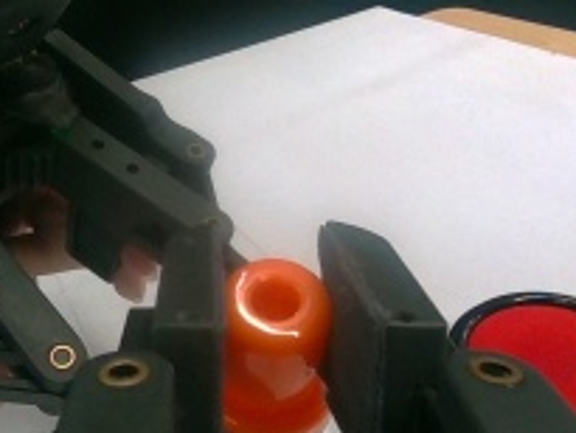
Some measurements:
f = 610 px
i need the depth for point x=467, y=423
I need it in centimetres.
6.4
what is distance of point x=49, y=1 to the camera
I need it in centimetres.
11.1
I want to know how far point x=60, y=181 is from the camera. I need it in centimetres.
14.1
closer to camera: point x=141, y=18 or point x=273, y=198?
point x=273, y=198
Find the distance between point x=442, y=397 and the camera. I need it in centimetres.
7.0
